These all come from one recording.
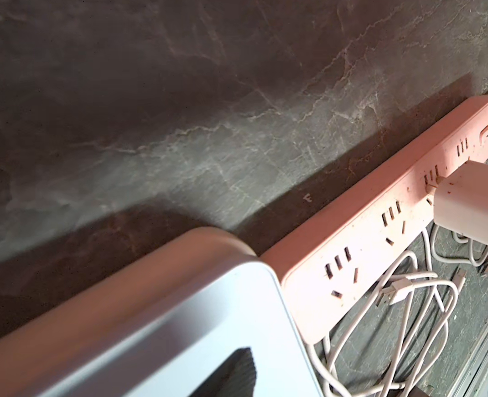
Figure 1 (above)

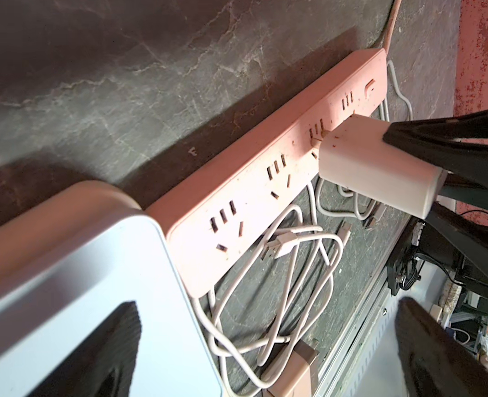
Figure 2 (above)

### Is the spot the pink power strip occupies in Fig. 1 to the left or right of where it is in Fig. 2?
Right.

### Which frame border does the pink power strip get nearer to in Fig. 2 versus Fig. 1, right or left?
Left.

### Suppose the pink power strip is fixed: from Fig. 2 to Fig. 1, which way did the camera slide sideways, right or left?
Left.

